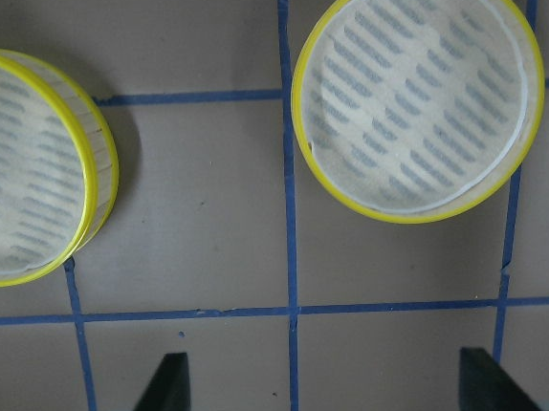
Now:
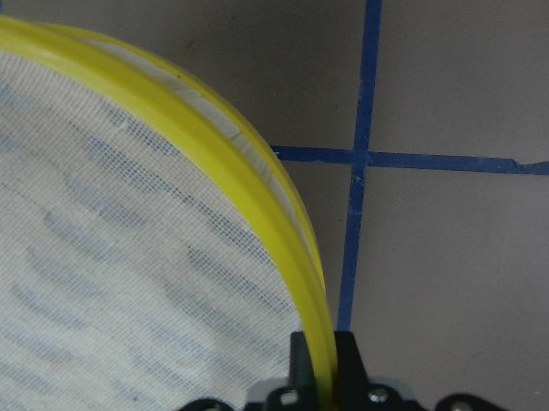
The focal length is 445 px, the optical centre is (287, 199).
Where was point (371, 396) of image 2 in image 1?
on the gripper
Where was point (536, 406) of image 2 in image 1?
out of view
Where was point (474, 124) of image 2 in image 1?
out of view
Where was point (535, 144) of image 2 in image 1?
out of view
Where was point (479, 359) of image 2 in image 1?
out of view
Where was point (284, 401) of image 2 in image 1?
on the gripper
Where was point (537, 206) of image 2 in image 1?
out of view
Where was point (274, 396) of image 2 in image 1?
on the gripper
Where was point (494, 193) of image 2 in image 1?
out of view
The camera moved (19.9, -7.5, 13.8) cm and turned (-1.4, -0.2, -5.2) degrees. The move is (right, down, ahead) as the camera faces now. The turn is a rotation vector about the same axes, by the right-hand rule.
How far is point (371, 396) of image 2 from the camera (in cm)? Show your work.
Same point in image 1: it moves with the camera, so can't triangulate
Estimated depth: about 11.3 cm
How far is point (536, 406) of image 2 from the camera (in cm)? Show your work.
Same point in image 1: out of view, so can't triangulate
Estimated depth: about 35.3 cm
